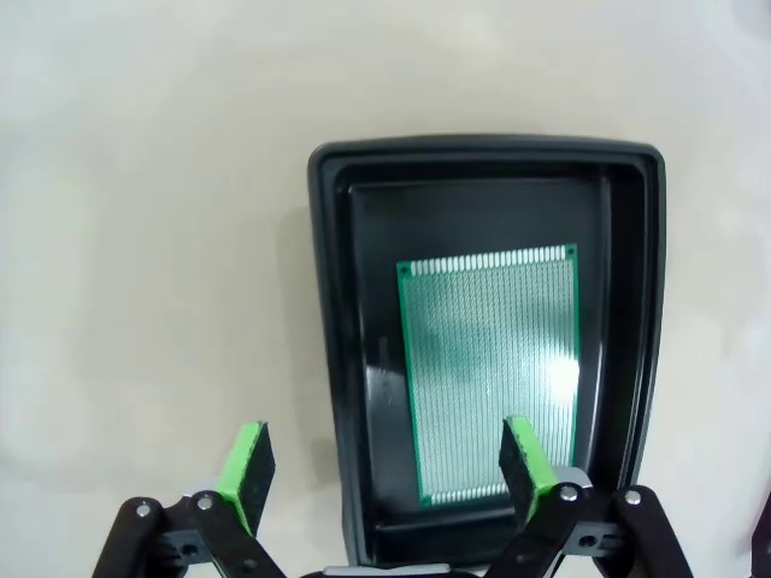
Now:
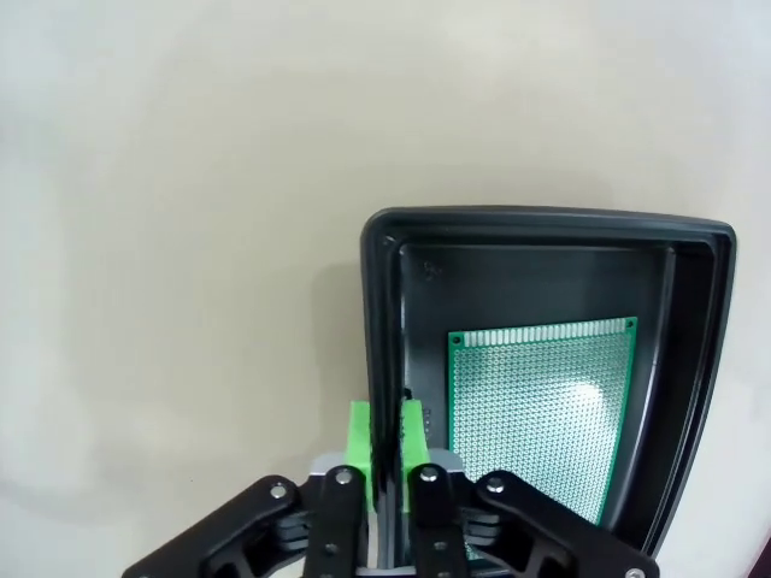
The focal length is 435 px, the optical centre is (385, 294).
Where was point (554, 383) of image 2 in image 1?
[503, 311]
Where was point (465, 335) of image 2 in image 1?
[411, 265]
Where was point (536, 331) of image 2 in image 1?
[480, 259]
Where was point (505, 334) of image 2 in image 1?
[449, 262]
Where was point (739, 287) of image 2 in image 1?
[688, 221]
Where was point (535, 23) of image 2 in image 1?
out of view
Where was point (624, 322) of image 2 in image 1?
[564, 249]
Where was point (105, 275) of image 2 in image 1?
[104, 235]
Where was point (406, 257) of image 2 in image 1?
[353, 195]
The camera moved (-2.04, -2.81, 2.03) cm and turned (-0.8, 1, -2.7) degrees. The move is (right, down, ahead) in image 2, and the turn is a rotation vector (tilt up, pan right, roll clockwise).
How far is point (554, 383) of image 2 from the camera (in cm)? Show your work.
Match in image 1: (503, 311)
Lens distortion: too large to triangulate
Estimated depth ≈ 16.1 cm
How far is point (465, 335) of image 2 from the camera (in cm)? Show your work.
Match in image 1: (411, 265)
Lens distortion: small
Corrected for the turn = (411, 265) rotated by (0.8, -1, 2.7) degrees = (405, 260)
Parallax in y = 260 - 335 = -75 px
Pixels from centre = 260 - 294 = -34 px
Depth = (focal length * move down - pixels from centre * move ahead) / parallax = (435 * (-2.81) - (-34) * 2.03) / (-75) = (-1222.35 - (-69.02)) / (-75) = -1153.33 / (-75) = 15.4 cm
